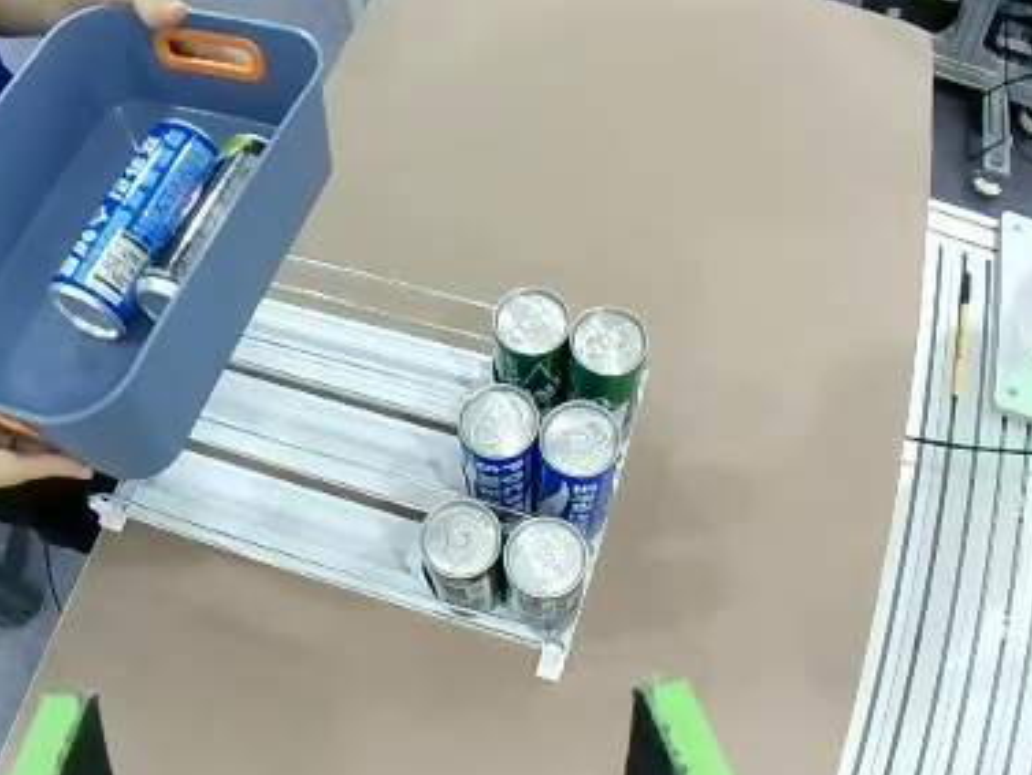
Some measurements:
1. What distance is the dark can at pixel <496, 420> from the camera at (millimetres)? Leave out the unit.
617
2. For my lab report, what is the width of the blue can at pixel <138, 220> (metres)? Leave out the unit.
0.045
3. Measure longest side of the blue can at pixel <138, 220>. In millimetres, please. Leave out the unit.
140
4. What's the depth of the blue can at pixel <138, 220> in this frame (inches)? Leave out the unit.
22.2
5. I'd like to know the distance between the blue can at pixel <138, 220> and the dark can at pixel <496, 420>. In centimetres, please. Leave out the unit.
25.2
